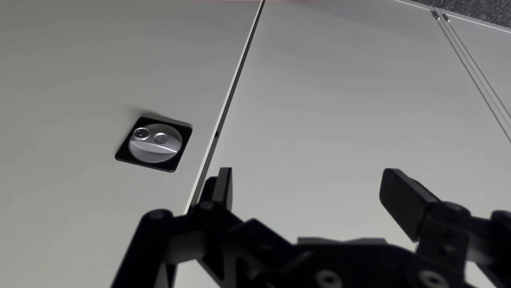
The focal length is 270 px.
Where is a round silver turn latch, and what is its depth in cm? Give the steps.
Location: (157, 139)
Endpoints: (129, 143), (182, 143)
Span in the image = 182 − 129 = 53 px
Real span ≈ 7.5 cm
Distance from the camera = focal length × real span / span in the image = 270 × 7.5 / 53 = 38.2 cm
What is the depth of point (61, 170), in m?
0.362
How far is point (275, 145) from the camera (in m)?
0.463
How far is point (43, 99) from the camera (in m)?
0.427
